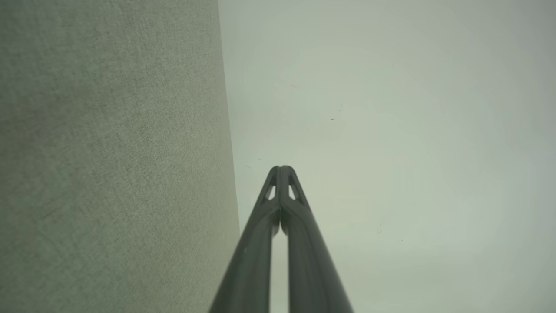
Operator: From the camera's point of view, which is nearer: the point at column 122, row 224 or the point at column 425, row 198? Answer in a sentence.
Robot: Between the point at column 122, row 224 and the point at column 425, row 198, the lens is nearest to the point at column 122, row 224.
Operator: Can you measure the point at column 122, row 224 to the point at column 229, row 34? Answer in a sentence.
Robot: From the point at column 122, row 224 to the point at column 229, row 34 it is 47.0 centimeters.
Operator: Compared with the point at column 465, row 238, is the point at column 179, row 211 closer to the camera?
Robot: Yes.
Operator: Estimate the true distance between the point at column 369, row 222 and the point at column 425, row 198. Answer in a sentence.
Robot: The distance of the point at column 369, row 222 from the point at column 425, row 198 is about 19.7 centimeters.
